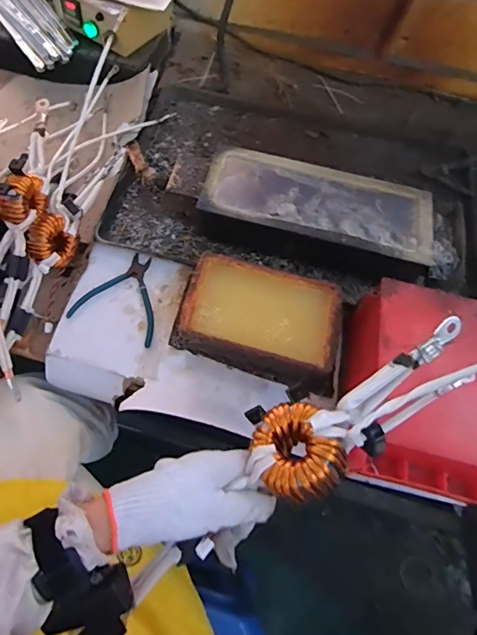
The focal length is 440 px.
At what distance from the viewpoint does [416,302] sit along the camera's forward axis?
1.861 feet

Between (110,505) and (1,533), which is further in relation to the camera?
(110,505)

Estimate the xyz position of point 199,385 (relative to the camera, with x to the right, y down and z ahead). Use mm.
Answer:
(-54, 87, 593)

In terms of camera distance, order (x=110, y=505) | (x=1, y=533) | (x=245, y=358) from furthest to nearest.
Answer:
1. (x=245, y=358)
2. (x=110, y=505)
3. (x=1, y=533)

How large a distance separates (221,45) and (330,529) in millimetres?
1383

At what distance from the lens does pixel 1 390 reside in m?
0.576

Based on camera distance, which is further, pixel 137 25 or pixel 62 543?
pixel 137 25

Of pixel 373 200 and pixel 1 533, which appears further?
pixel 373 200

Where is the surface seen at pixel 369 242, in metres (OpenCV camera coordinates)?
(0.182, -0.111, 0.631)

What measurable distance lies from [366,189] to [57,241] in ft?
1.573

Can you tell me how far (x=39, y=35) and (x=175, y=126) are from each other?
337 millimetres

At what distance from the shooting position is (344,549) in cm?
140.5

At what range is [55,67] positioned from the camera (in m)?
0.799

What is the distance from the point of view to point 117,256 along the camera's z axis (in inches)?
26.20

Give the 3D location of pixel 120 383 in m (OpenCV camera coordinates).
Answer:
(-0.162, 0.086, 0.594)

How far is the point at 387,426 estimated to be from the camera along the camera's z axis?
1.344 feet

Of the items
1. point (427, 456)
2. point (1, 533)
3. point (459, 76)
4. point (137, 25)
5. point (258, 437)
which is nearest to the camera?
point (1, 533)

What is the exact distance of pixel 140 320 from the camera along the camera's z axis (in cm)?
62.6

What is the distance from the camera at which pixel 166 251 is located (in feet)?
2.235

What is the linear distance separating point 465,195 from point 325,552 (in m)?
1.119

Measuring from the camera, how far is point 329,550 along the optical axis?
1.417 m

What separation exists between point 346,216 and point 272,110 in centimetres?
35.6

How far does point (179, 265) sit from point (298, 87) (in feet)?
1.741
